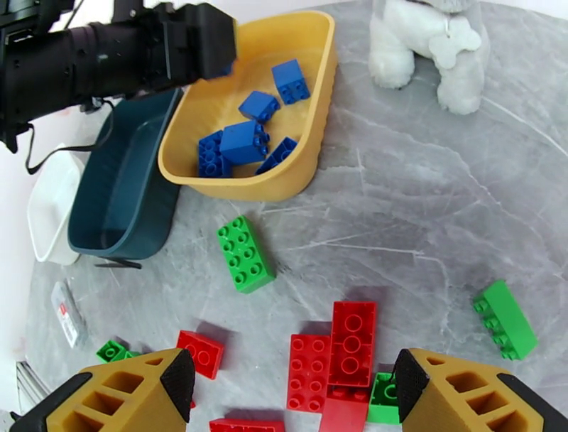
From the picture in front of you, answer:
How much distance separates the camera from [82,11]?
0.374 m

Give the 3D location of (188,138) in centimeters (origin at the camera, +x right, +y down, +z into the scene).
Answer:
(-11.4, -8.8, 31.3)

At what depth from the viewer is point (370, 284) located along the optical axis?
23.2 centimetres

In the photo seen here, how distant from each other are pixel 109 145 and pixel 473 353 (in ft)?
1.668

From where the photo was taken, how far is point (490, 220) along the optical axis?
0.212 metres

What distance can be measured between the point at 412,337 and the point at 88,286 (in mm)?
416

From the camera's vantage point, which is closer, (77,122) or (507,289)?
(507,289)

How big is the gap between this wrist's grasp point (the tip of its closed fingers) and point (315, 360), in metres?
0.126

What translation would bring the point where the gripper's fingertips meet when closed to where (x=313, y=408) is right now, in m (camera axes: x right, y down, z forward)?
(0.015, 0.093, 0.100)

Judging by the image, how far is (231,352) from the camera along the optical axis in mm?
249

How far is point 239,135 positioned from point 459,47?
22.6 cm

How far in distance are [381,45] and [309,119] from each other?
134mm

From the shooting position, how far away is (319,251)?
25.7cm

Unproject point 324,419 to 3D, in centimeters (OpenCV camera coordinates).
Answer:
(2.4, 14.3, 17.5)

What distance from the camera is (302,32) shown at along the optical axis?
0.323 metres

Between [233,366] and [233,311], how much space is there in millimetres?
53

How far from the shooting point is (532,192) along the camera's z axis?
203mm

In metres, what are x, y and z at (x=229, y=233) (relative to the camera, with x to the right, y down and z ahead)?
(-0.056, 0.014, 0.272)

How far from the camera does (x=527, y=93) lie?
0.760 ft

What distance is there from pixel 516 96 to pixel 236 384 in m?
0.417

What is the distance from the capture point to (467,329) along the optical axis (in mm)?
190

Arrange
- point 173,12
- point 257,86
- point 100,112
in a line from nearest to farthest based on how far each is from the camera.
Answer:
point 173,12, point 257,86, point 100,112

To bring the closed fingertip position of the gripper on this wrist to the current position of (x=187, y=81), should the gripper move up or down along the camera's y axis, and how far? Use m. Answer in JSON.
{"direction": "up", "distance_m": 0.140}

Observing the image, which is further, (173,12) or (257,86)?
(257,86)

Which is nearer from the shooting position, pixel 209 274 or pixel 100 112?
pixel 209 274

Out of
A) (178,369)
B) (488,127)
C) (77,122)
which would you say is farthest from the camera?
(77,122)

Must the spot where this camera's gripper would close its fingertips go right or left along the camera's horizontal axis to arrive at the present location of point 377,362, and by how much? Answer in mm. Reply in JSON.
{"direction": "right", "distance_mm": 65}
